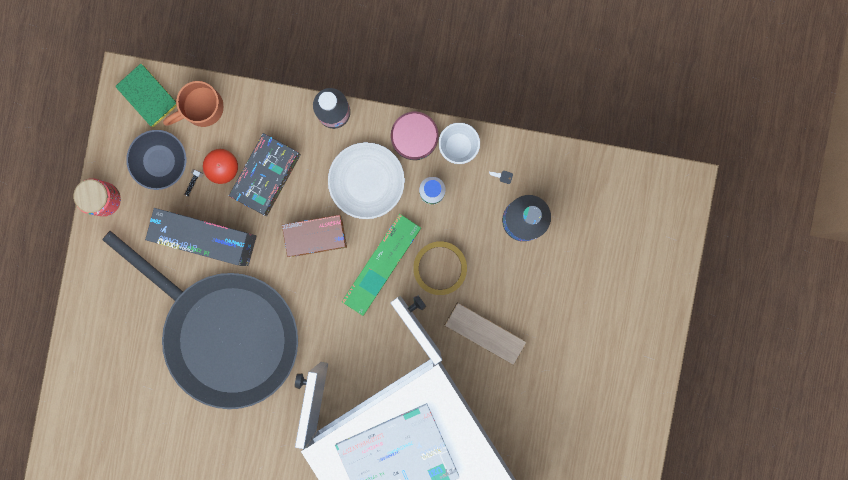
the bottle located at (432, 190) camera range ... 3.45 m.
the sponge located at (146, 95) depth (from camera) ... 3.56 m.
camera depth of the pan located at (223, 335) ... 3.57 m.
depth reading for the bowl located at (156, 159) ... 3.58 m.
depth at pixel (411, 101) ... 4.40 m.
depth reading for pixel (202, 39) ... 4.41 m.
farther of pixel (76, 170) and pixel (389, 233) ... Pixel (76, 170).
